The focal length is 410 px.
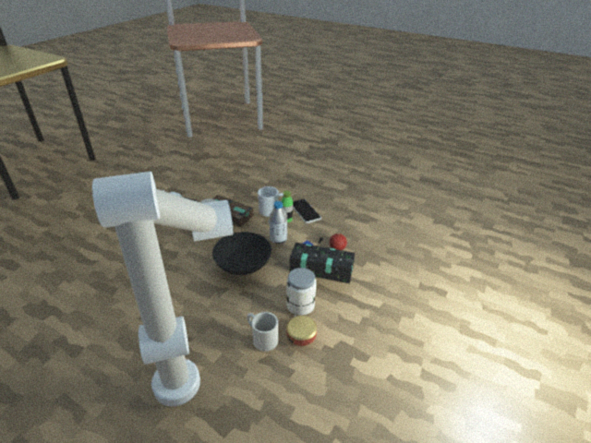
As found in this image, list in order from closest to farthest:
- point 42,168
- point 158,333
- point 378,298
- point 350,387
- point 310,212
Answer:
point 158,333 → point 350,387 → point 378,298 → point 310,212 → point 42,168

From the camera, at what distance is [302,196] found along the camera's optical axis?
1742 millimetres

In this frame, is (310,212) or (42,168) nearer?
(310,212)

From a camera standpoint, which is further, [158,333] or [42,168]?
[42,168]

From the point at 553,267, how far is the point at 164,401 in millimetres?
1304

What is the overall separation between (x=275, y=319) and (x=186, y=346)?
0.289m

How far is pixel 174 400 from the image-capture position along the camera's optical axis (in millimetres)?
986

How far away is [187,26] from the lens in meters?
2.167

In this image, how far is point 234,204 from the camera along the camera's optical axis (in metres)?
1.614

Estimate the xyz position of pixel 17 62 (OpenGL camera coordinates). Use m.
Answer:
(-1.103, 0.631, -1.638)

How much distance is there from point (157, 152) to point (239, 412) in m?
1.407

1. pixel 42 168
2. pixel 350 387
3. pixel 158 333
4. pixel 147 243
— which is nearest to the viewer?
pixel 147 243

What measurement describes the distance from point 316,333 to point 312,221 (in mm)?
539

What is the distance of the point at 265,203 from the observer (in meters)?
1.589

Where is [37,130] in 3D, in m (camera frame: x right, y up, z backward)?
(-1.285, 0.453, -2.058)

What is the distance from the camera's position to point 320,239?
150.3 cm

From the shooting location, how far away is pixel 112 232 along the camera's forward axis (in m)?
1.530

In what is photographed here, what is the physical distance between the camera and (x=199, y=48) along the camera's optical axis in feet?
6.295

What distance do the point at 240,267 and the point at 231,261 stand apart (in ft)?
0.141

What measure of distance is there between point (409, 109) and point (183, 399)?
6.934ft

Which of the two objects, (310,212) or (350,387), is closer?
(350,387)

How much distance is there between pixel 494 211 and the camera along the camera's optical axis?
5.499ft

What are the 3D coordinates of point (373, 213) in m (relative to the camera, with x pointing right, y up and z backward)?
(0.312, 0.031, -1.651)
